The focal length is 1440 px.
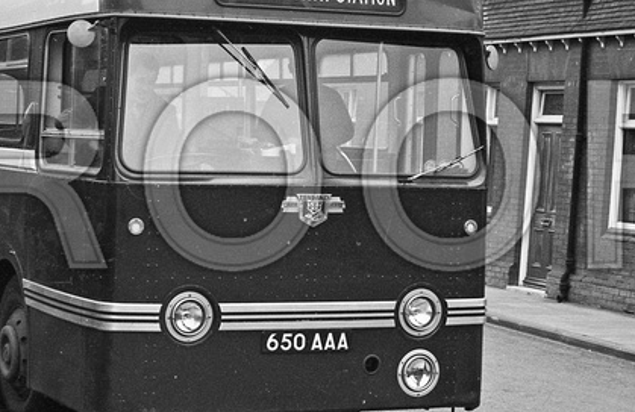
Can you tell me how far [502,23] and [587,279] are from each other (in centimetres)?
501

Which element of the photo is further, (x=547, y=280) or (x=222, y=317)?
(x=547, y=280)

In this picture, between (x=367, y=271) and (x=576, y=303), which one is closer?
(x=367, y=271)

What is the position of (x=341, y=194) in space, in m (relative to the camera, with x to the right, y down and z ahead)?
(0.14, -0.07, 8.32)

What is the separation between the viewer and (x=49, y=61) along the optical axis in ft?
28.9

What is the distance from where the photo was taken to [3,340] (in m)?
9.43

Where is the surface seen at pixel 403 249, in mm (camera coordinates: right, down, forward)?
(507, 254, 8530)

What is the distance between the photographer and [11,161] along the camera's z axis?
9.39 meters

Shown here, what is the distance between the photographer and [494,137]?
25.2 m

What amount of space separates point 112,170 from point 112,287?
0.64 metres

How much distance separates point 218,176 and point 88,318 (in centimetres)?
108

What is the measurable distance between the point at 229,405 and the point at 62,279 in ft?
4.03

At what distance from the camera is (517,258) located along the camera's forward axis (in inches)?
956

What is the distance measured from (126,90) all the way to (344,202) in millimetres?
1431

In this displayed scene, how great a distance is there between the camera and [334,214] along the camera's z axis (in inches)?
327

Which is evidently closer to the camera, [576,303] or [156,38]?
[156,38]

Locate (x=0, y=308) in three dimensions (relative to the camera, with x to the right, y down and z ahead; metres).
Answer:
(-2.14, 0.69, 9.59)

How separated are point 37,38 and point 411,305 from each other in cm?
293

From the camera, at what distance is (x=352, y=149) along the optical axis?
27.5ft

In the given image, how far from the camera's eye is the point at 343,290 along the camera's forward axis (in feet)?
27.3

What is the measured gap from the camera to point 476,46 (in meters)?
8.77
